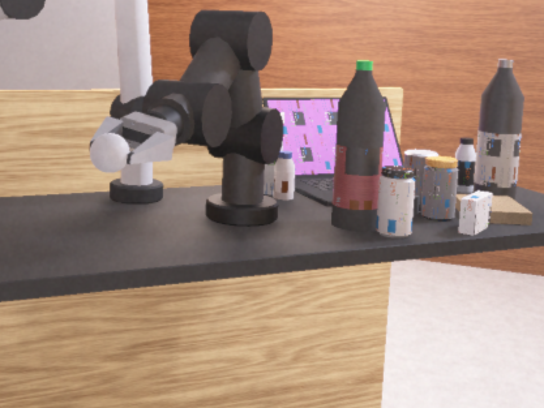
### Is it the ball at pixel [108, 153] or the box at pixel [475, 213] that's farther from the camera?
The box is more distant.

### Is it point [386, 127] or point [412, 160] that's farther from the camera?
Point [386, 127] is more distant.

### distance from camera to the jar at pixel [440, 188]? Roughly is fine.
About 1.6 metres.

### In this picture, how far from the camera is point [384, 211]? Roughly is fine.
1.5 metres or so.

